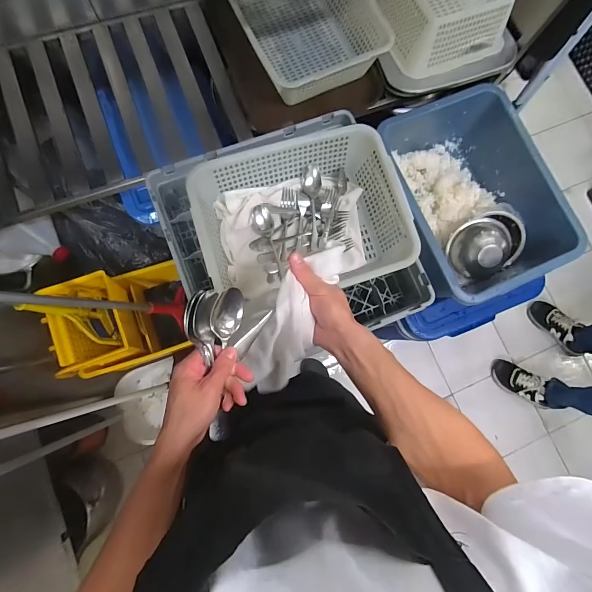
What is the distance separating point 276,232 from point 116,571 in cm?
58.9

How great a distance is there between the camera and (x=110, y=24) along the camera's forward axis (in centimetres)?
85.2

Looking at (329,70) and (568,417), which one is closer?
(329,70)

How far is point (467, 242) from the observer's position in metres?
0.924

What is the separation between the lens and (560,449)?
1.492 metres

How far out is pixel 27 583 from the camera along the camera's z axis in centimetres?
64.3

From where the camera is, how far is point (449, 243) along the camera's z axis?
3.133ft

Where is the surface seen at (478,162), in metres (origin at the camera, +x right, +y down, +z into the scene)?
(0.557, -0.408, 1.016)

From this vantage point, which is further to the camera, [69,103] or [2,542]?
[69,103]

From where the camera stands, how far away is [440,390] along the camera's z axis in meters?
1.436

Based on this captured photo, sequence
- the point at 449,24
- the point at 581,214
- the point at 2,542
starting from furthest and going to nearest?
1. the point at 581,214
2. the point at 449,24
3. the point at 2,542

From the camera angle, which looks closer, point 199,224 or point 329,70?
point 199,224

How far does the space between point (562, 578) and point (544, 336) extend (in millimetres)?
1566

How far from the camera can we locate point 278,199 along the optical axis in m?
0.735

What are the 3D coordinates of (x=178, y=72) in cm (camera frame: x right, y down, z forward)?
(-29.4, -56.2, 83.7)

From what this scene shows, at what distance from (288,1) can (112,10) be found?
44.7 cm

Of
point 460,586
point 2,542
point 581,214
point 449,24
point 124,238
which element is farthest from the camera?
point 581,214

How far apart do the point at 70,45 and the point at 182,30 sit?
0.280 metres

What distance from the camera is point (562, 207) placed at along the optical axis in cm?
85.0

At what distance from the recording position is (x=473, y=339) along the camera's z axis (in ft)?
4.709

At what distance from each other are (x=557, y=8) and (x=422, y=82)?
321 mm

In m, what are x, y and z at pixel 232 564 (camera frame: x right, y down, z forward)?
(-0.042, 0.178, 0.221)

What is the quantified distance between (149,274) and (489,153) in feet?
3.720
